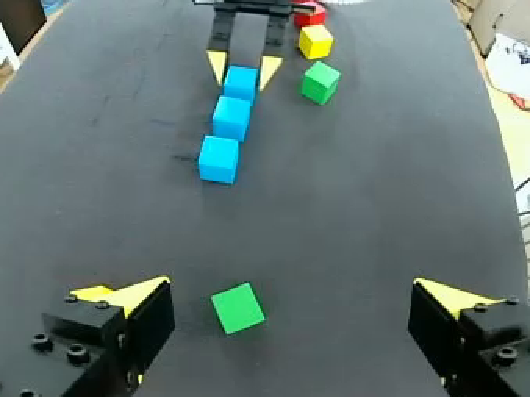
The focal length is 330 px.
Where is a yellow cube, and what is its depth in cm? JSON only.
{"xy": [315, 38], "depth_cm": 37.6}
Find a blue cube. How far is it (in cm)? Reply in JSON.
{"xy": [218, 157], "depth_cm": 27.9}
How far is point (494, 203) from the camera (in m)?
0.33
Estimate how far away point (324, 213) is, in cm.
29.8
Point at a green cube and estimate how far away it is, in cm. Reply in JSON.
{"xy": [238, 311], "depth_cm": 21.7}
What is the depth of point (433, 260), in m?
0.29
